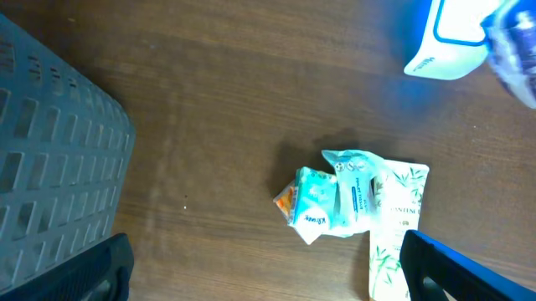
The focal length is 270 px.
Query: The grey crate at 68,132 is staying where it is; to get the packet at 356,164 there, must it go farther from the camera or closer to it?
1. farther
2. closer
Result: 2. closer
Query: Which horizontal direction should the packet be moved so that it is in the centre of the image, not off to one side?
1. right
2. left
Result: 2. left
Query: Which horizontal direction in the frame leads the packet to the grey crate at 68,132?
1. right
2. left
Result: 2. left
